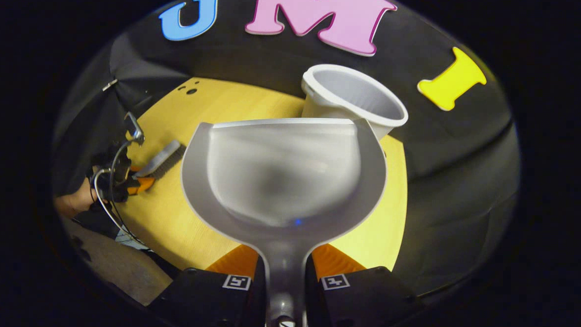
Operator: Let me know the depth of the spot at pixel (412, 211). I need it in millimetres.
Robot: 385 mm.
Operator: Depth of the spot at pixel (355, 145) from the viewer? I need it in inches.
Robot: 7.1 in.
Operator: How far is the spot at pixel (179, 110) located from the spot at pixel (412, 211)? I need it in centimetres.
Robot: 95.5 cm.
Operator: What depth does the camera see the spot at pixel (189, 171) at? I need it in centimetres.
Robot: 13.7 cm.
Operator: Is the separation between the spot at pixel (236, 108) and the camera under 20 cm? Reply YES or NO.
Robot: NO.
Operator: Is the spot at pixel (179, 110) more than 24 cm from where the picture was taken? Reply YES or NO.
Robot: YES.
